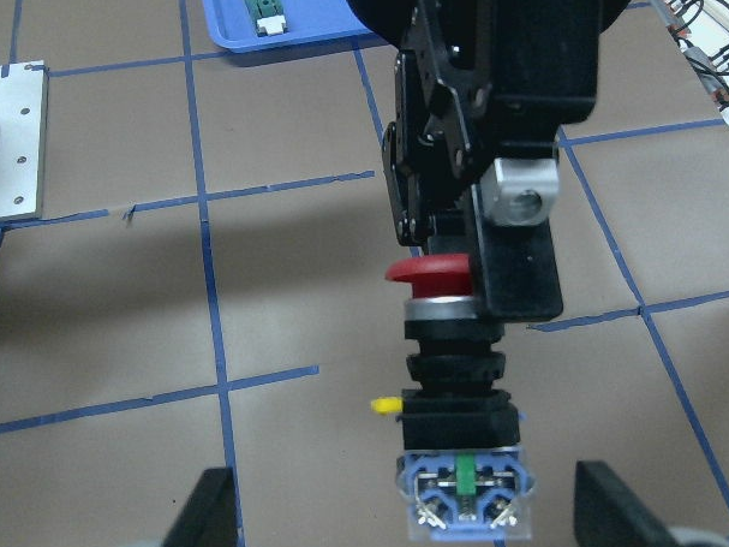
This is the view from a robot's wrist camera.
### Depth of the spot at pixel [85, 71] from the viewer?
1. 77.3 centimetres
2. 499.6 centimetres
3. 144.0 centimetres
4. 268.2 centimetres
1

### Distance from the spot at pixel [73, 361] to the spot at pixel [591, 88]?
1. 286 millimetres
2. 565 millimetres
2

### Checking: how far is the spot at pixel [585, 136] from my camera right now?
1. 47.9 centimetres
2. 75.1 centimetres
2

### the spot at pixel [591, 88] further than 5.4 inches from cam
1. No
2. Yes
2

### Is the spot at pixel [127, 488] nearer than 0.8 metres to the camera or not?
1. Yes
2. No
1

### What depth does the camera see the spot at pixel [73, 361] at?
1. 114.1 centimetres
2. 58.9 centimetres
2

